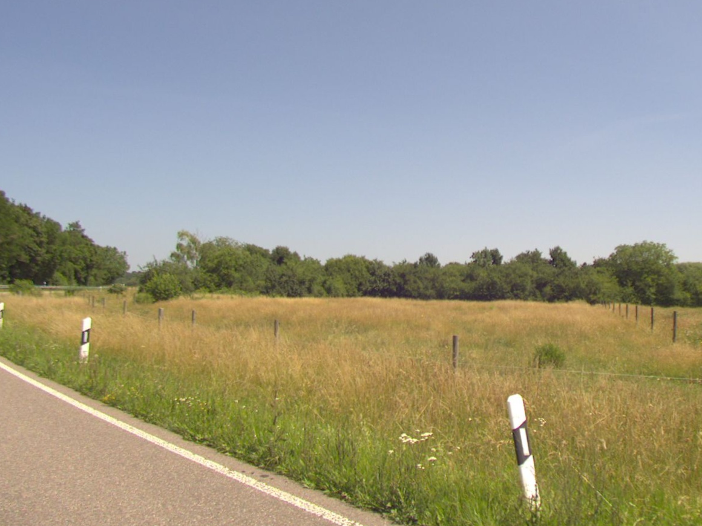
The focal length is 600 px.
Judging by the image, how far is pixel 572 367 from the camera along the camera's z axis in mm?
19360

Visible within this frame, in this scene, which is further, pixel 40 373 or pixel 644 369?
pixel 644 369

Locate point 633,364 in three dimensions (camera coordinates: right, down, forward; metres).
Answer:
(9.31, 3.26, 18.99)

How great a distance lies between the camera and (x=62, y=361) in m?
11.4

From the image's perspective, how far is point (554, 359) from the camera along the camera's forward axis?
18712 mm

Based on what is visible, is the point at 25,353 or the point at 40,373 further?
the point at 25,353

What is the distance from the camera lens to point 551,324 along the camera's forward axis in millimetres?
33146

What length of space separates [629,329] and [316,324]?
18135mm

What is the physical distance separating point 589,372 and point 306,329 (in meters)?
15.2

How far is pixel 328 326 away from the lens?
33980mm

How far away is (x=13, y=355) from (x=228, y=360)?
4.27 m

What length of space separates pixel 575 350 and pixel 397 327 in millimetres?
11414

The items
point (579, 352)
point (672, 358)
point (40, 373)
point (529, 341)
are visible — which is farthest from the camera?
point (529, 341)

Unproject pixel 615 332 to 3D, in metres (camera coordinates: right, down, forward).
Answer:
(14.63, 3.75, 31.95)

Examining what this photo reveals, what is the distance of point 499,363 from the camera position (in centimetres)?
1857

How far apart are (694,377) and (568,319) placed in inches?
749

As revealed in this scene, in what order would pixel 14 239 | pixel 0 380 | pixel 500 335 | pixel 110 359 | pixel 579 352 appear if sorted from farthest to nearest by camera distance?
pixel 14 239
pixel 500 335
pixel 579 352
pixel 110 359
pixel 0 380

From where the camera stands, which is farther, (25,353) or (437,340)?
(437,340)

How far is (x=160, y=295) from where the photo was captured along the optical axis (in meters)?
63.7

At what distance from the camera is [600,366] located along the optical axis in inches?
792

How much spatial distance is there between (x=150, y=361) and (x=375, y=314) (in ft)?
100

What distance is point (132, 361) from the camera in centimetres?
1299

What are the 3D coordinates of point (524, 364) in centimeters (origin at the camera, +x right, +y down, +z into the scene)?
(571, 325, 1925)
